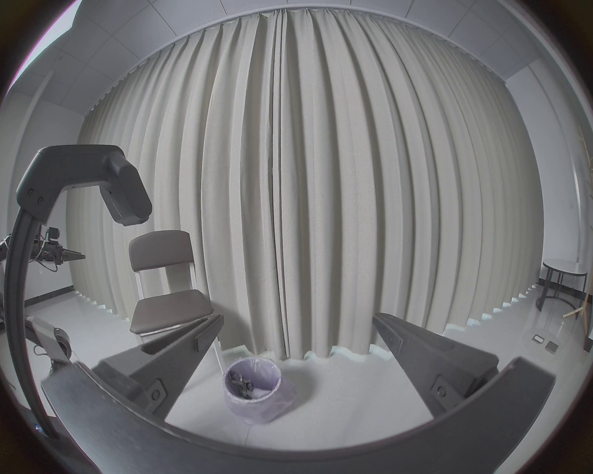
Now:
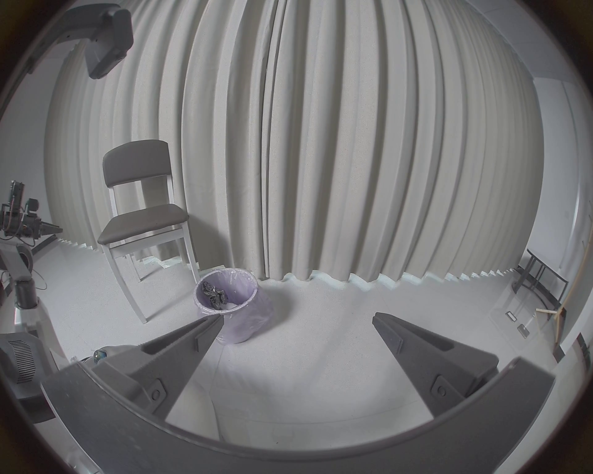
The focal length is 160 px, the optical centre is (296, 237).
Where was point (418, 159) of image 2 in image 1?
[420, 227]
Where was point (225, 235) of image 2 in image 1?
[246, 319]
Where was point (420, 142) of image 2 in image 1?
[419, 211]
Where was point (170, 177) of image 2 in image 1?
[192, 264]
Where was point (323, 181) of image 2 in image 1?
[334, 268]
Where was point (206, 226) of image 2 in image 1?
[227, 310]
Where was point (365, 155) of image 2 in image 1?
[370, 239]
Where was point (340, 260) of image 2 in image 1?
[358, 333]
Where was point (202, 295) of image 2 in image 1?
[229, 383]
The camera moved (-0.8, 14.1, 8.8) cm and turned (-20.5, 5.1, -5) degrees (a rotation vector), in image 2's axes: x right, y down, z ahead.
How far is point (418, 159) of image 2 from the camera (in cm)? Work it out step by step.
Same point in image 1: (420, 227)
Lens distortion: too large to triangulate
Depth ≈ 63.7 cm
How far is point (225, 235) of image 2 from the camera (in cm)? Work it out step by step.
Same point in image 1: (246, 319)
Lens distortion: too large to triangulate
Depth ≈ 82.7 cm
